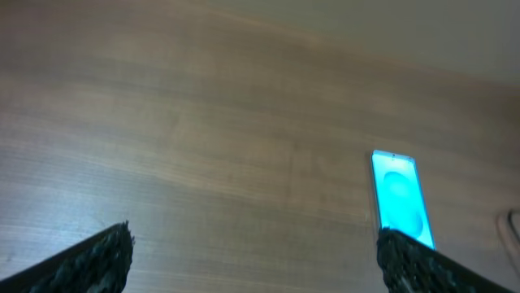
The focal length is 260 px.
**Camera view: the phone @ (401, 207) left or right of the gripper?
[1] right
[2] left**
1

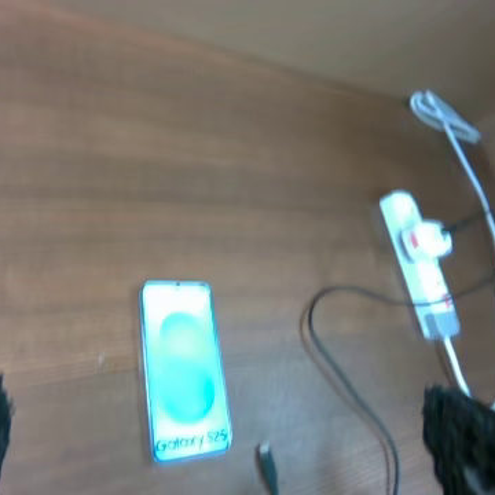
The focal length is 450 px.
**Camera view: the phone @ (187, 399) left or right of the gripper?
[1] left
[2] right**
1

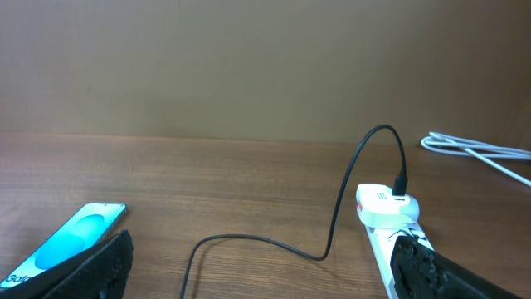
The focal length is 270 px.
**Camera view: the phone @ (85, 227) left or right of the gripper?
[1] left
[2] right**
1

